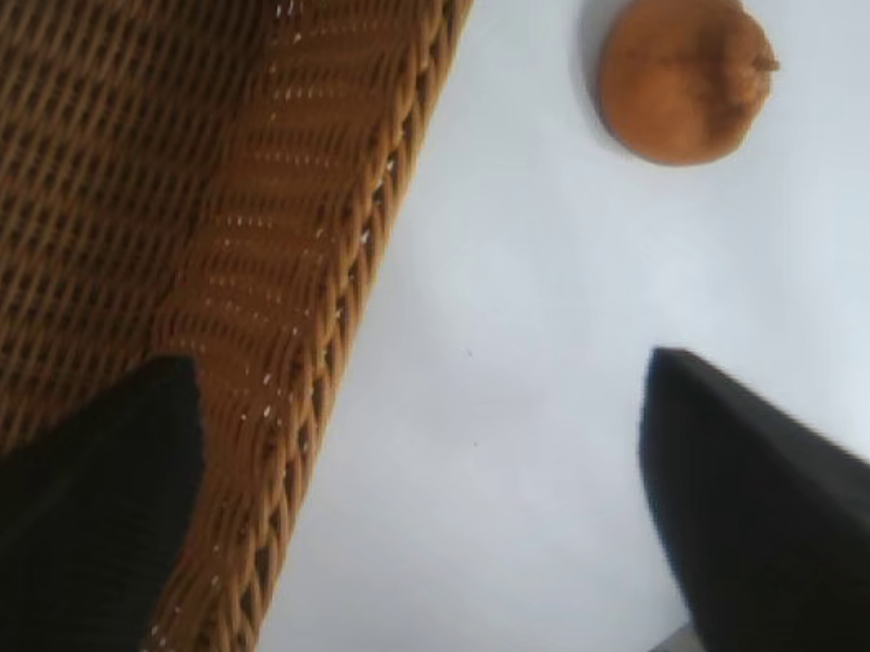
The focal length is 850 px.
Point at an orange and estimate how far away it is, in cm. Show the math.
Position in the image: (682, 70)
Opposite edges: (608, 29), (759, 115)
Size in the image = √((759 - 608)² + (115 - 29)²) = 174 px
True size ≈ 8.0 cm
Distance from the camera = focal length · true size / size in the image = 850 · 8.0 / 174 = 39.1 cm
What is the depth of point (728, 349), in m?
0.486
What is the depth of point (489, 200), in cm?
38.9
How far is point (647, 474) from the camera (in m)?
0.122
